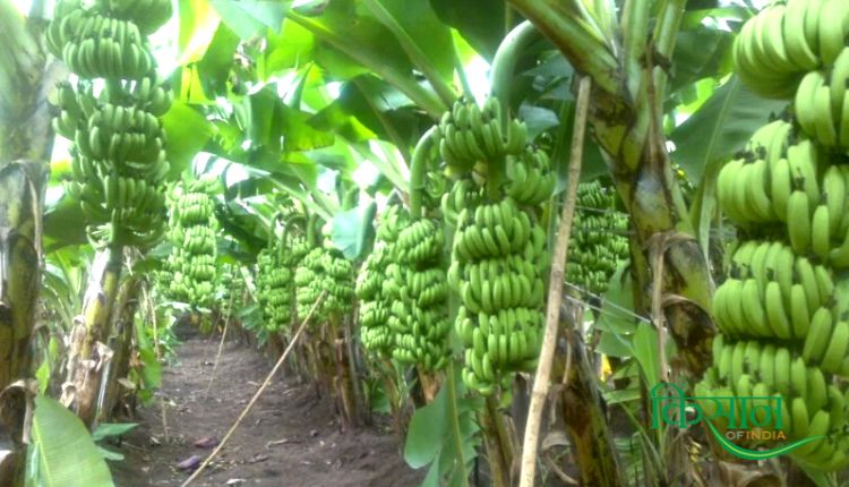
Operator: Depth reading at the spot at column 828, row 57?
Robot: about 8.8 ft
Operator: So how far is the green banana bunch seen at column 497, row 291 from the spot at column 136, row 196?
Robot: about 4.2 ft
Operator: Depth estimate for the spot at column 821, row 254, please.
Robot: about 8.8 ft
